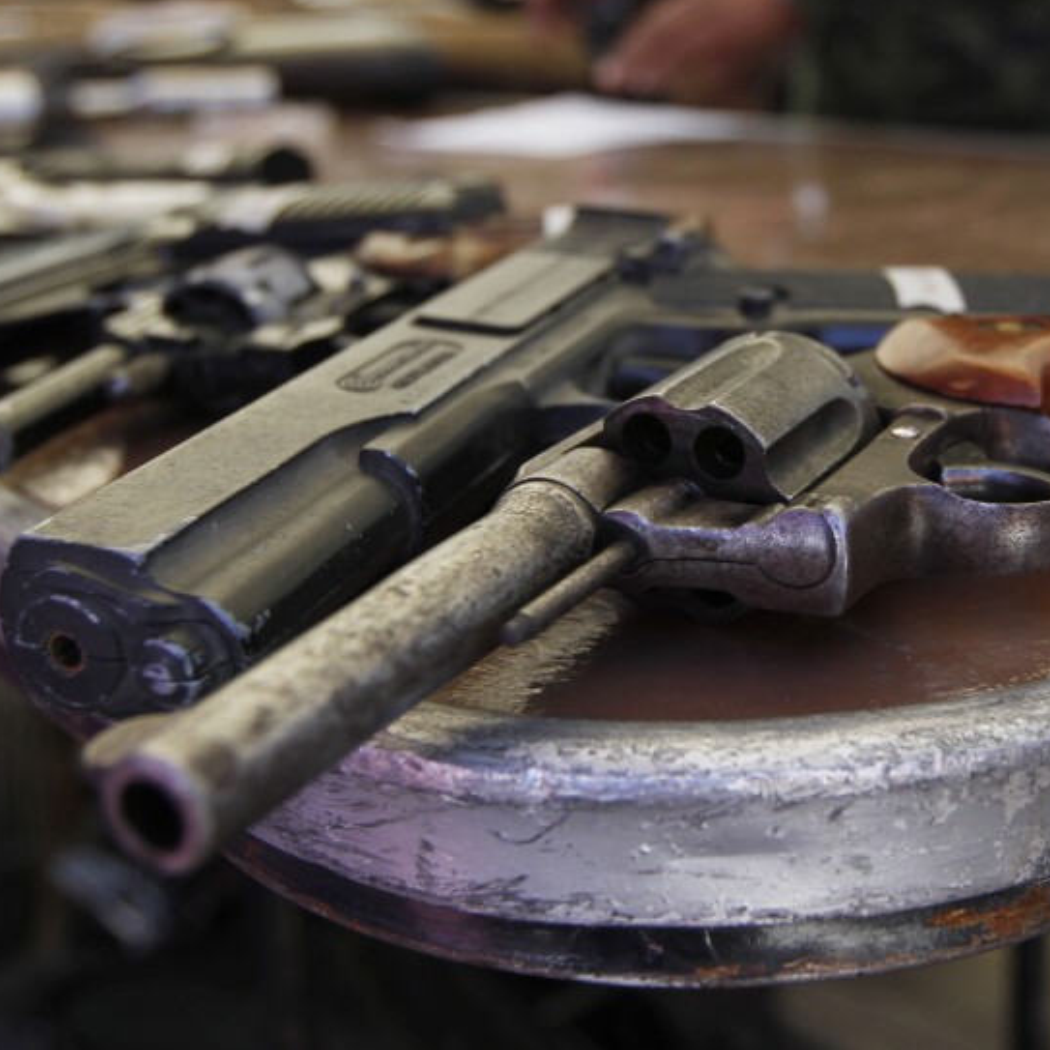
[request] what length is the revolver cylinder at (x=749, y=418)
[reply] 43 mm
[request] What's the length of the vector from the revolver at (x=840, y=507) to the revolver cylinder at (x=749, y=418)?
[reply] 23 mm
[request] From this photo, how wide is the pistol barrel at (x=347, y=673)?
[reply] 16 mm
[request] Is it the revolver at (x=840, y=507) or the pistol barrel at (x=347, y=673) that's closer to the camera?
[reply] The pistol barrel
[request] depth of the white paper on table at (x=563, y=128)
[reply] 1061 mm
